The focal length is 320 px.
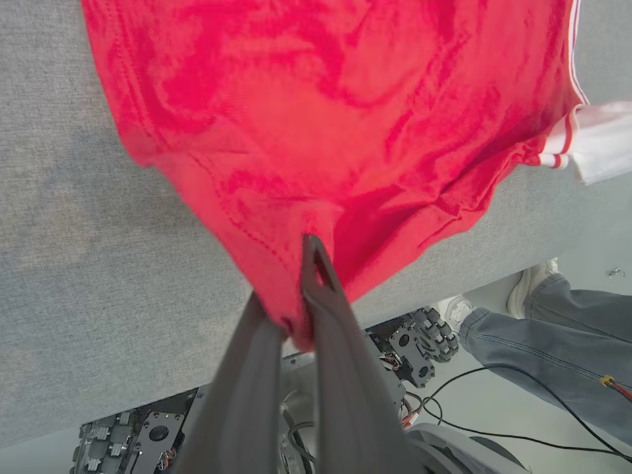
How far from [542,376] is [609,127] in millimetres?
634

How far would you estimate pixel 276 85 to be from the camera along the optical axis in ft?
0.586

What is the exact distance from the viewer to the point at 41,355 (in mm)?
167

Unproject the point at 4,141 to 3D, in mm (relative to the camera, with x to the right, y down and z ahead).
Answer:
(-138, -42, 126)

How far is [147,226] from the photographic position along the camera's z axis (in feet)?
0.551

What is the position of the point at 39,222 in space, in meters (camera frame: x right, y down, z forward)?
(-0.134, -0.007, 0.143)

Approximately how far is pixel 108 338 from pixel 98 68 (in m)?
0.149

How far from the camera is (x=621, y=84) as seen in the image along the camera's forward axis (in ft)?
1.228

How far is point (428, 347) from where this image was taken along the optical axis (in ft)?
2.098

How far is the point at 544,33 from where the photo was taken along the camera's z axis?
27.7 centimetres

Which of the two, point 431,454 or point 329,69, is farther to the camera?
point 431,454

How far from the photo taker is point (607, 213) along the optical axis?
0.459 meters

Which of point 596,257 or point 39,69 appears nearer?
point 39,69

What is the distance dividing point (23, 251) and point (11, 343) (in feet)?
0.187

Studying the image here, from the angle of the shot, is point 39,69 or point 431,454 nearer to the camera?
point 39,69

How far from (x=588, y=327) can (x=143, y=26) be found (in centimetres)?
102.1

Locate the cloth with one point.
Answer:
(327, 99)

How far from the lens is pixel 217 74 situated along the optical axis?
161 mm
